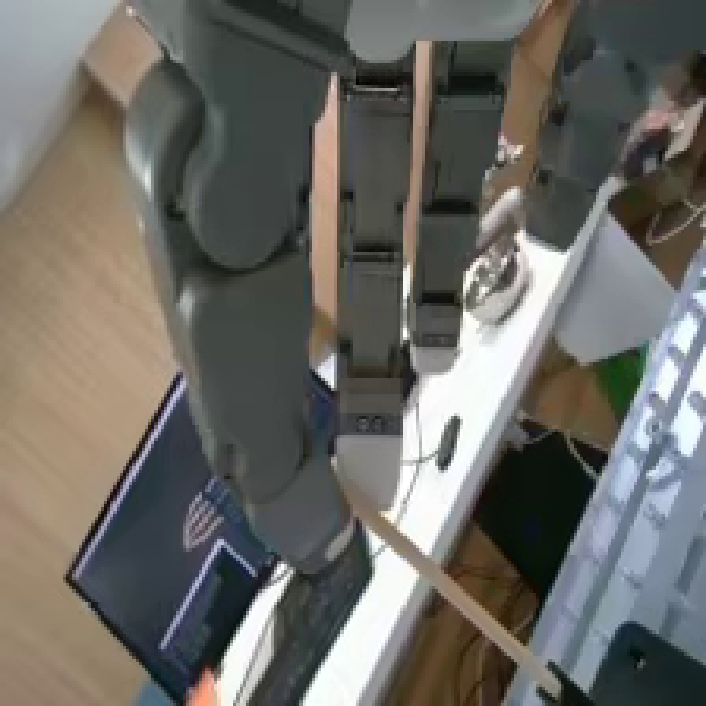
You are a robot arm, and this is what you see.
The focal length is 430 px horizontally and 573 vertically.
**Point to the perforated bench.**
(x=625, y=527)

